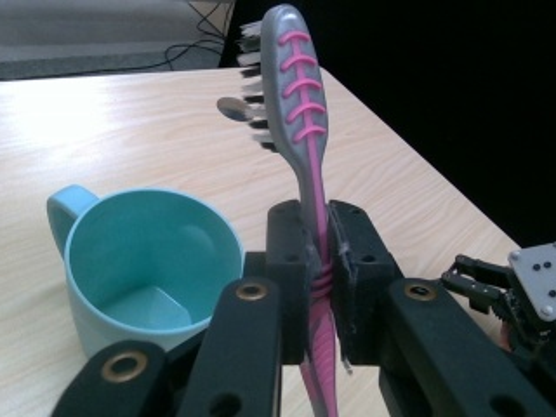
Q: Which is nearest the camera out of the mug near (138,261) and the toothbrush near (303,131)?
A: Looks like the toothbrush.
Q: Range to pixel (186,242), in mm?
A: Depth: 240 mm.
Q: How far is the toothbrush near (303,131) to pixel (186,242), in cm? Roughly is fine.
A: 17 cm or so.
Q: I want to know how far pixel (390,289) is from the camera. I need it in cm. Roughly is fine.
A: Roughly 7 cm from the viewpoint.
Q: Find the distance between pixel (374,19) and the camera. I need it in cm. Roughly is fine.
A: Maybe 108 cm.
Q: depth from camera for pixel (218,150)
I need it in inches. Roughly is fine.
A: 16 in, roughly.
